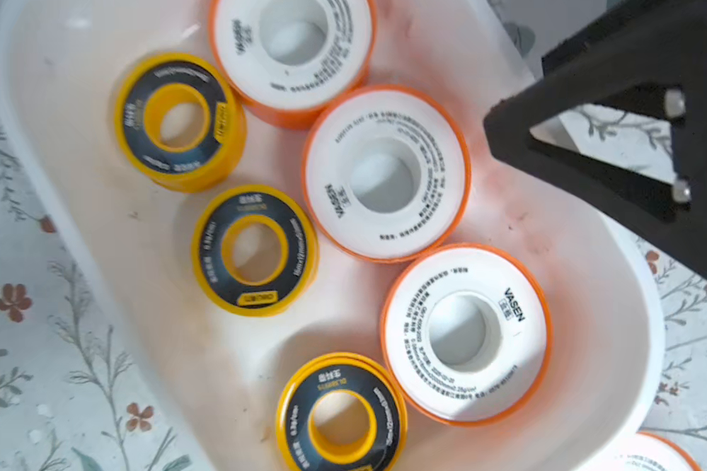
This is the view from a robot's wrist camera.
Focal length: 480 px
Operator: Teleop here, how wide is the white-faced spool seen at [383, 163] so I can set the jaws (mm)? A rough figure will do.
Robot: 72 millimetres
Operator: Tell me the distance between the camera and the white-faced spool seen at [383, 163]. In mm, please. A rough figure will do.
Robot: 211 millimetres
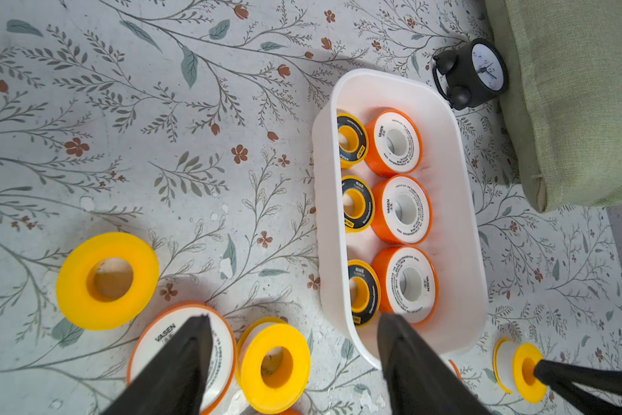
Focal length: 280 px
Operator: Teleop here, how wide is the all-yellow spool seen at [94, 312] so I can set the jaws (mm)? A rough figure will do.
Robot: 58 millimetres
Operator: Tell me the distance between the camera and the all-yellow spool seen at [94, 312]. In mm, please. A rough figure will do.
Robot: 183 millimetres
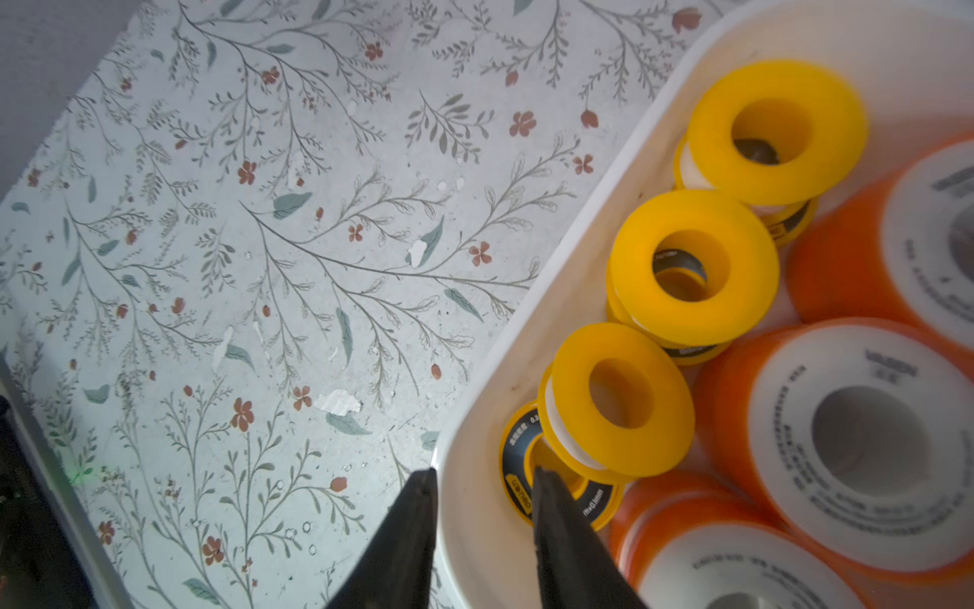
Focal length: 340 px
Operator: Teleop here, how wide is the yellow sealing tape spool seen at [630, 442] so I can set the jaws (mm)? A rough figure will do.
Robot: 60 millimetres
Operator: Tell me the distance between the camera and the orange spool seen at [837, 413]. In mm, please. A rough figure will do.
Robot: 121 millimetres
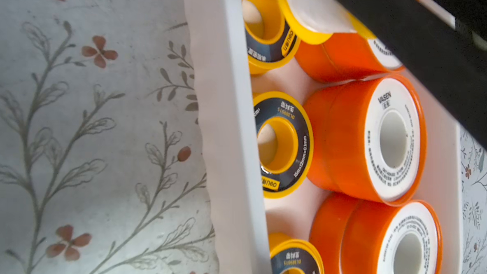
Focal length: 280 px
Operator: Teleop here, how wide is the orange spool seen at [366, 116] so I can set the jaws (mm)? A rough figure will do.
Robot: 72 millimetres
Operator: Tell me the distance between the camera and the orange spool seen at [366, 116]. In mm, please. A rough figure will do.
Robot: 143 millimetres
